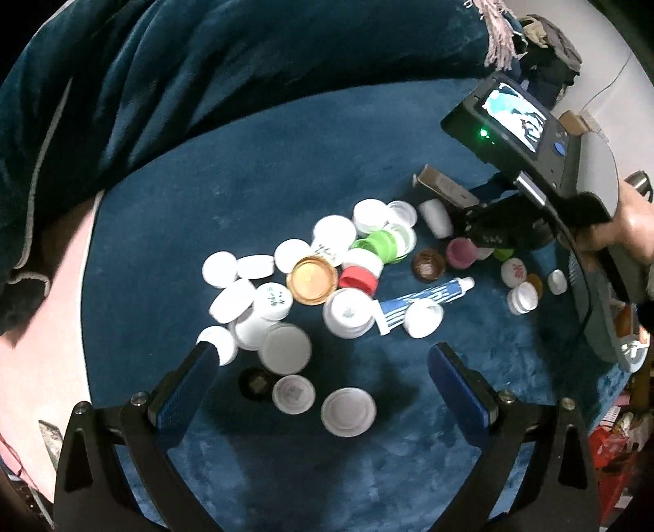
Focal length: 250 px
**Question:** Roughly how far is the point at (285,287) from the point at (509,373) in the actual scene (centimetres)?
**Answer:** Around 23.1 centimetres.

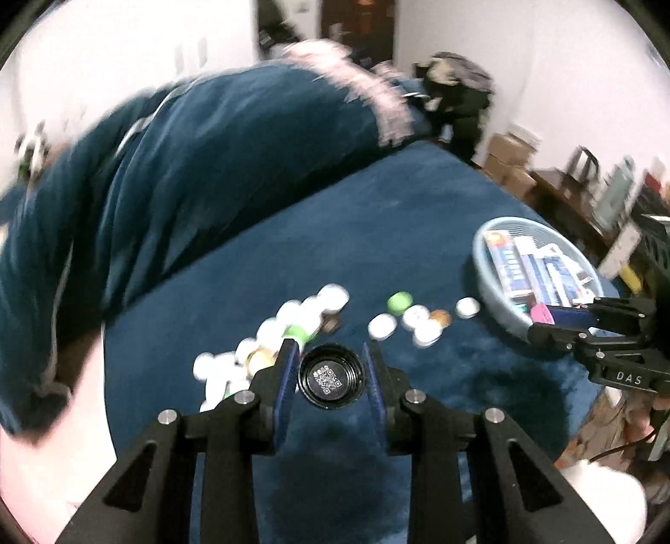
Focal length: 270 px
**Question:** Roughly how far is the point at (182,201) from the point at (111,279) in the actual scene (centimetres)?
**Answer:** Around 19.0 centimetres.

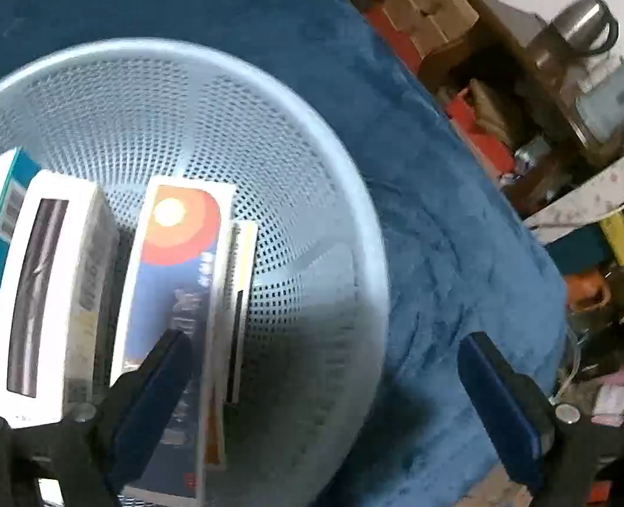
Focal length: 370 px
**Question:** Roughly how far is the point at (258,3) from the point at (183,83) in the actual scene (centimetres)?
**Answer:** Around 22.2 centimetres.

